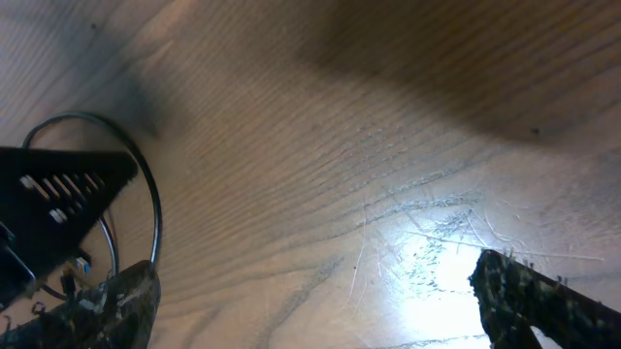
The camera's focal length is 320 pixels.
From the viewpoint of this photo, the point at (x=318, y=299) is 20.6 cm away.
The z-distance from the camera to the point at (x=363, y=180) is 17.7 cm.
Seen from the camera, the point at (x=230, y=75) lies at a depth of 19.7 cm.
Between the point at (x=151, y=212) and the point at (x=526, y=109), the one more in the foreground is the point at (x=526, y=109).
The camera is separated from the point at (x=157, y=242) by 25.9 cm.
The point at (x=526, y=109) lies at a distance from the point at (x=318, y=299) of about 15.8 cm.
